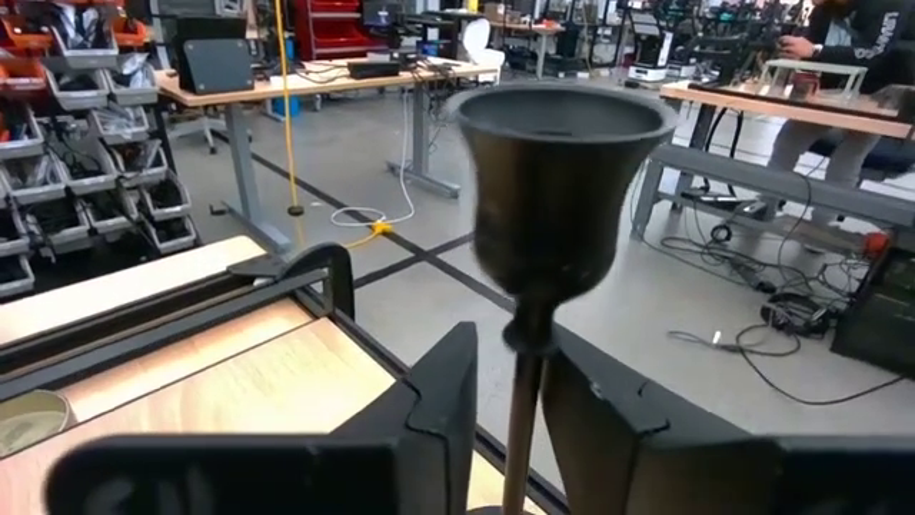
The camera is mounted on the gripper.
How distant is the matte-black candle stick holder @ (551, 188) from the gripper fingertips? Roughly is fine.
5 centimeters

